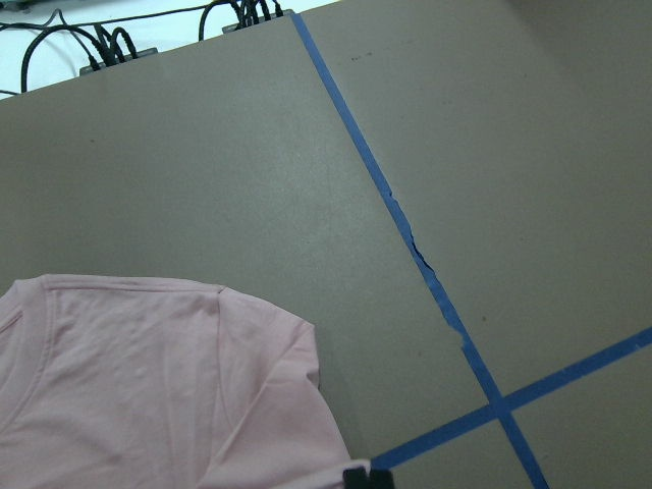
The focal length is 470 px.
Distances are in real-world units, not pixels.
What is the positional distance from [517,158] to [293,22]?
25.4cm

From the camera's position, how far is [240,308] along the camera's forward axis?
33.7cm

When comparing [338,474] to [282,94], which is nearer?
[338,474]

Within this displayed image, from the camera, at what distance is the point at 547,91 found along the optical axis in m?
0.433

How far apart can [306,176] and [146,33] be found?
30.4 centimetres

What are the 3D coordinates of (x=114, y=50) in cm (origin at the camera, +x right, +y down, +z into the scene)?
(-22.5, -20.3, 49.7)

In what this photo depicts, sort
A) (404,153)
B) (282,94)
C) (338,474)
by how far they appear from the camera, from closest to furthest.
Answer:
(338,474)
(404,153)
(282,94)

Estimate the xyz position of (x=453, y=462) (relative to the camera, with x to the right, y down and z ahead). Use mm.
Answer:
(81, 140, 301)

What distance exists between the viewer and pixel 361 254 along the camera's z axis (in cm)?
36.4

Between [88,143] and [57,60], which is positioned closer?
[88,143]

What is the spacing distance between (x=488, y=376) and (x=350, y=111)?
0.817 feet

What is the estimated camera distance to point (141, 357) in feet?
1.073

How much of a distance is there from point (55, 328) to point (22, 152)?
16.8 cm

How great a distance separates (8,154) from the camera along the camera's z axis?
1.320ft

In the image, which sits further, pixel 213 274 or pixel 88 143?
pixel 88 143

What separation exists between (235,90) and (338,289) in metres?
0.215

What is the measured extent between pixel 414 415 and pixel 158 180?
0.886 ft

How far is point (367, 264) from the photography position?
14.18 inches

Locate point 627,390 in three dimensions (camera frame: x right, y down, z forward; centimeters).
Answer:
(20.5, 10.1, 32.1)

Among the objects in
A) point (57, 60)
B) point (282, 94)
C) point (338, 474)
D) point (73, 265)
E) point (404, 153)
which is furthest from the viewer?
point (57, 60)

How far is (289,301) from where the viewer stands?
1.140ft

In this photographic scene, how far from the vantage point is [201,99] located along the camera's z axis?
42.9 centimetres

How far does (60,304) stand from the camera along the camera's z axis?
1.128 ft
